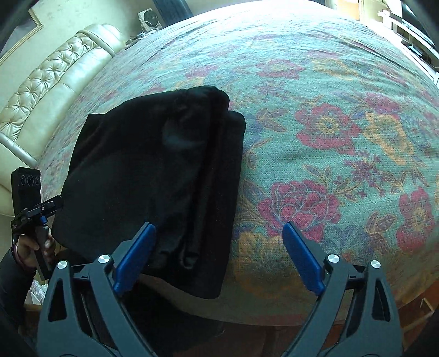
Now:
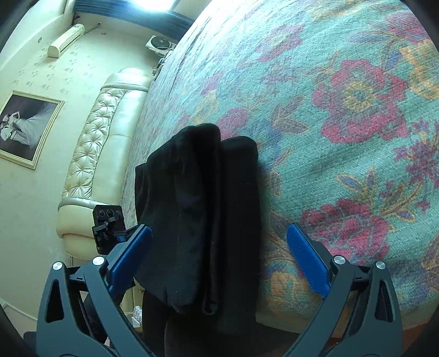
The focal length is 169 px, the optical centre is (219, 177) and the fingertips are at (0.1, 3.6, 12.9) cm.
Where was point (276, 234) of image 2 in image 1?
[246, 198]
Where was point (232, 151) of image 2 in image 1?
[234, 121]
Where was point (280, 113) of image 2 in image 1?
[265, 114]
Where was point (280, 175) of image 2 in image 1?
[257, 154]
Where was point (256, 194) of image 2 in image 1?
[238, 160]
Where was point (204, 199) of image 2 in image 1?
[205, 146]
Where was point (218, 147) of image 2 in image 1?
[225, 109]
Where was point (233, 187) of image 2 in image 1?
[228, 145]
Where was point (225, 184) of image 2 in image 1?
[222, 139]
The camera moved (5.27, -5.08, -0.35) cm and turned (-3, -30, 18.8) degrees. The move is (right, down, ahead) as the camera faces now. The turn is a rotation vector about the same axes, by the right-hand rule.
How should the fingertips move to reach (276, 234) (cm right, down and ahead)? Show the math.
Same point in image 1: (246, 198)
Lens distortion: small
Corrected for the turn = (246, 198) rotated by (3, 30, -18.8) degrees = (360, 164)
Disparity in x = 360 − 276 = 84 px
Pixels from centre = 360 − 219 = 141 px
Depth = (focal length × move right − pixels from centre × move ahead) / disparity = (169 × 5.27 − 141 × (-0.35)) / 84 = (890.63 − (-49.35)) / 84 = 939.98 / 84 = 11.2 cm
Right of the camera ≈ 4.1 cm
Down from the camera ≈ 4.1 cm
From the fingertips = (right, down, depth) − fingertips = (4.1, 4.1, 11.2) − (0.1, 3.6, 12.9) = (4.0, 0.5, -1.7) cm
Would the fingertips close on that exact spot? maybe
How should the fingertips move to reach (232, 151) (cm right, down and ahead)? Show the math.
Same point in image 1: (234, 121)
Lens distortion: small
Corrected for the turn = (234, 121) rotated by (3, 30, -18.8) degrees = (310, 81)
Disparity in x = 310 − 232 = 78 px
Pixels from centre = 310 − 219 = 91 px
Depth = (focal length × move right − pixels from centre × move ahead) / disparity = (169 × 5.27 − 91 × (-0.35)) / 78 = (890.63 − (-31.85)) / 78 = 922.48 / 78 = 11.8 cm
Right of the camera = (x − centre x) × depth / focal length = (232 − 219) × 11.8 / 169 = 0.9 cm
Down from the camera = (y − centre y) × depth / focal length = (151 − 177) × 11.8 / 169 = -1.8 cm
From the fingertips = (right, down, depth) − fingertips = (0.9, -1.8, 11.8) − (0.1, 3.6, 12.9) = (0.8, -5.4, -1.1) cm
Would the fingertips close on that exact spot? no
